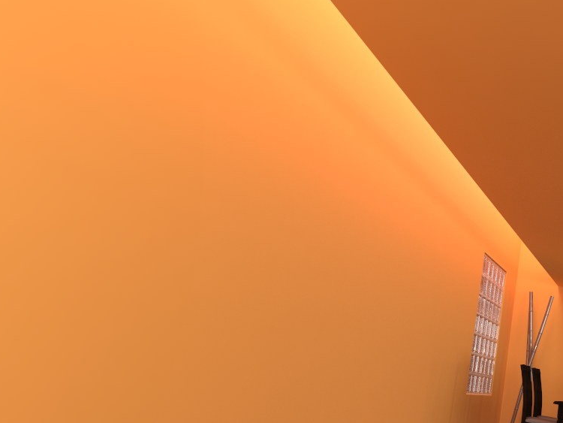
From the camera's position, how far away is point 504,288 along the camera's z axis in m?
6.86

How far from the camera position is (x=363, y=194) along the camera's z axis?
349cm

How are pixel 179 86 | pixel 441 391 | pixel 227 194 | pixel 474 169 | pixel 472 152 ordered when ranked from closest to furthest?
pixel 179 86
pixel 227 194
pixel 472 152
pixel 474 169
pixel 441 391

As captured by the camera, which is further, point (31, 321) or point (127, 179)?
point (127, 179)

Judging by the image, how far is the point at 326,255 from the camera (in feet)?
10.3

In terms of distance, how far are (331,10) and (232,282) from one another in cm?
135

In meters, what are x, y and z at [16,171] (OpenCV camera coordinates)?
(-0.65, -0.10, 1.60)

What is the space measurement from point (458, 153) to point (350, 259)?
0.75 metres

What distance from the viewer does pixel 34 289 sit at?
5.50ft

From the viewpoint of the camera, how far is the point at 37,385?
1.71 m

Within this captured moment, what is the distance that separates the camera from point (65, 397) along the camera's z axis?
70.7 inches

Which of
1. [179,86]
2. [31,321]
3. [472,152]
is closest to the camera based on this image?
[31,321]

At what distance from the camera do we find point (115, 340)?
76.7 inches

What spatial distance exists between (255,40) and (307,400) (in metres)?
1.64

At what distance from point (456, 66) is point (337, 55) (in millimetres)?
836

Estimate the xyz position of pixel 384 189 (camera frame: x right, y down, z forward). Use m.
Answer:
(0.58, -0.12, 3.74)

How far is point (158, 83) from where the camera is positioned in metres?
2.03

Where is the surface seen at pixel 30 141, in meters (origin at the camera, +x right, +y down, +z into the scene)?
(-0.62, -0.17, 1.63)

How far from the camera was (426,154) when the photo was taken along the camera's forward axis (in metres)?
4.34

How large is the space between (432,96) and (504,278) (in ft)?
15.2

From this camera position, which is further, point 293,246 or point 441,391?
point 441,391

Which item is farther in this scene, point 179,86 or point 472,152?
point 472,152

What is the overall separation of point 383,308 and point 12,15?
111 inches
